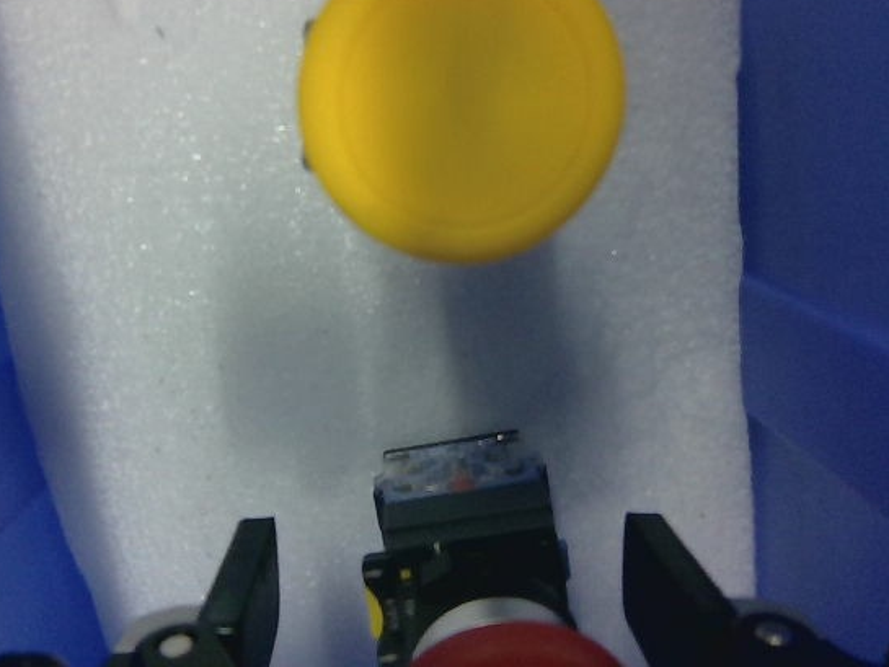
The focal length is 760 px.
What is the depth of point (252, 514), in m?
0.181
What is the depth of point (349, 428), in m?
0.177
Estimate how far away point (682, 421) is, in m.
0.176
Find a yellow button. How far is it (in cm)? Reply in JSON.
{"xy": [460, 72], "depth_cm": 8.5}
